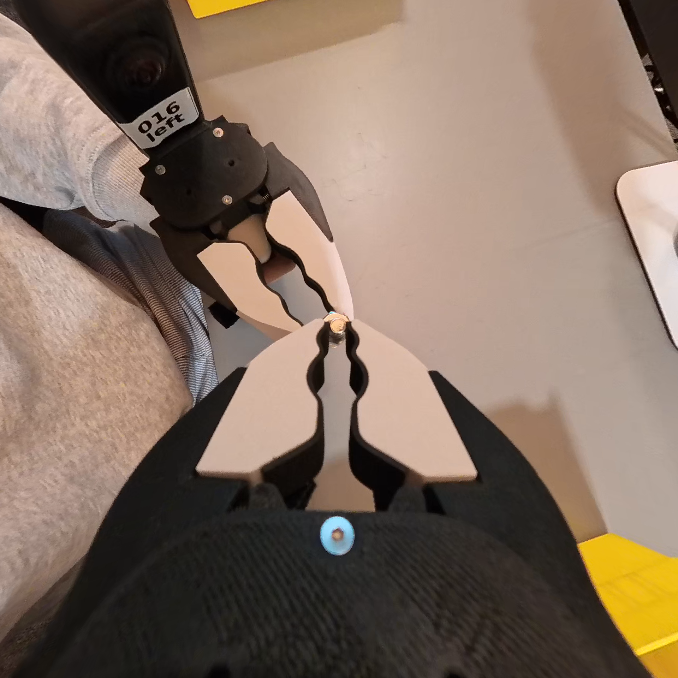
(1) Is the point at x=329, y=249 further away from the camera than the point at x=68, y=224?
Solution: No
(2) Between the point at x=554, y=382 and the point at x=438, y=7, which is further from where the shot was taken?
Solution: The point at x=438, y=7
(3) please estimate depth for the point at x=467, y=202
Solution: 31.9 cm
(4) How far away from the viewer does the point at x=555, y=120 sit?
Solution: 34.0 cm
(5) Estimate depth: the point at x=516, y=6.
Solution: 35.6 cm
(6) Estimate how far the point at x=329, y=249 lies from the point at x=68, y=224 in the physical scene.
Solution: 34.6 cm
